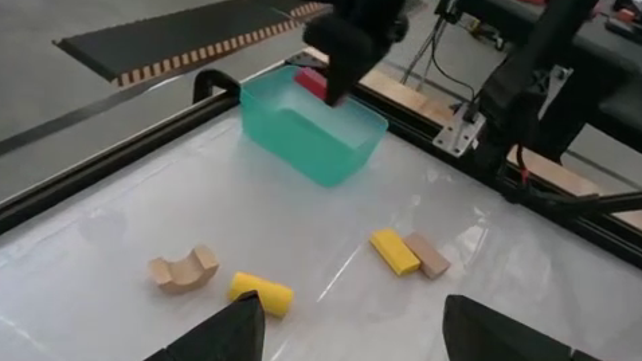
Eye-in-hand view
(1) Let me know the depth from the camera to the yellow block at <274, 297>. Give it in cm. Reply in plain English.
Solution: The estimated depth of the yellow block at <274, 297> from the camera is 41.6 cm.
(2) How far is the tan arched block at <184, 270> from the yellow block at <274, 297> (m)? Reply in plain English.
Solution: Measured in 3D, the distance from the tan arched block at <184, 270> to the yellow block at <274, 297> is 0.094 m.
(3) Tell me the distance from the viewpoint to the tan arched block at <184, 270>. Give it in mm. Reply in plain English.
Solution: From the lens, the tan arched block at <184, 270> is about 428 mm away.
